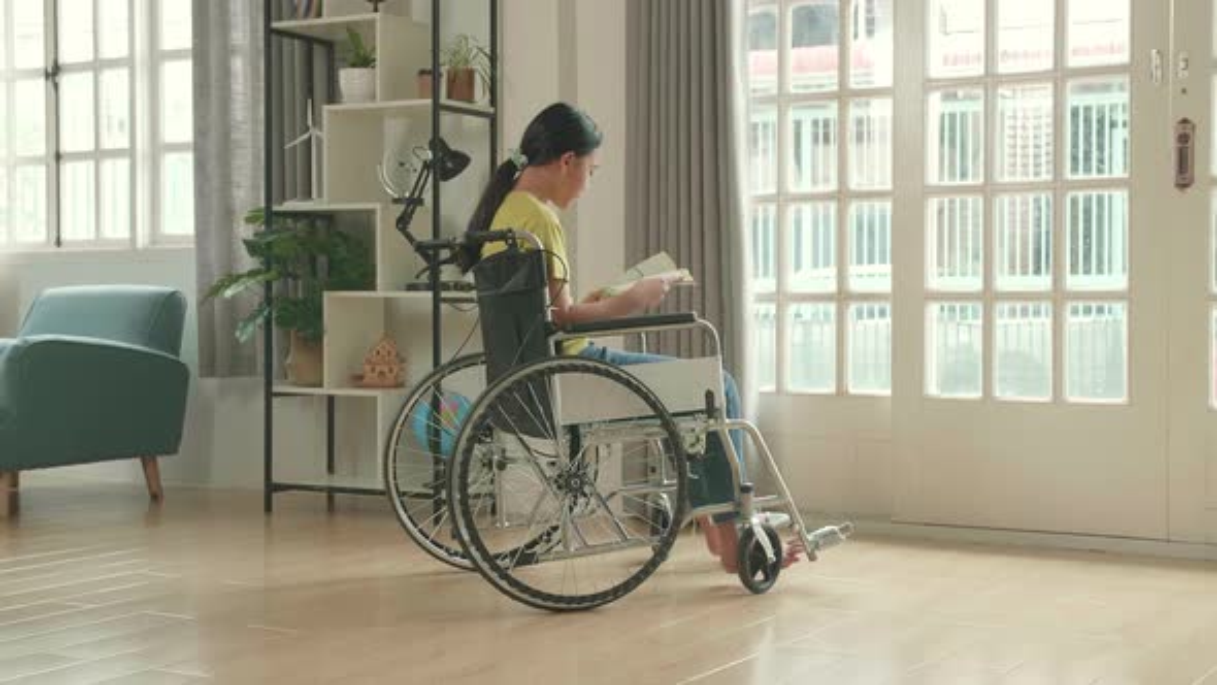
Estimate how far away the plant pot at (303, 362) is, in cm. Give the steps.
Edges: (296, 332), (296, 386)
Physical size: about 17.5 cm
Apparent size = 386 - 332 = 54 px
Focal length: about 1600 px
Distance = focal length * physical size / apparent size = 1600 * 17.5 / 54 = 518.5 cm
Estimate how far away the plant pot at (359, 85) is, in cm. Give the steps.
Edges: (338, 85), (375, 85)
Physical size: about 11.7 cm
Apparent size = 375 - 338 = 37 px
Distance = focal length * physical size / apparent size = 1600 * 11.7 / 37 = 505.9 cm
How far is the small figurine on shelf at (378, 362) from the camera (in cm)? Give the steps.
Edges: (382, 336), (382, 388)
Physical size: about 16.2 cm
Apparent size = 388 - 336 = 52 px
Distance = focal length * physical size / apparent size = 1600 * 16.2 / 52 = 498.5 cm
